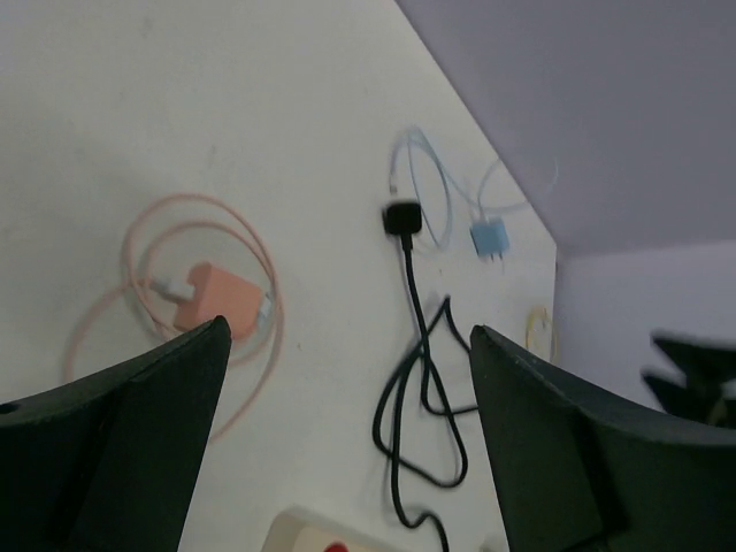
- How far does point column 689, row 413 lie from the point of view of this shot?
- 494 millimetres
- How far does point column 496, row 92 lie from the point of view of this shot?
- 606 millimetres
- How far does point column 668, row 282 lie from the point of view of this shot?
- 842 millimetres
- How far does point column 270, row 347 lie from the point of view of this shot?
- 347 millimetres
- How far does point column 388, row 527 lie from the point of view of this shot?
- 439 millimetres
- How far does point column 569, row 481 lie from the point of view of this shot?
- 77 millimetres
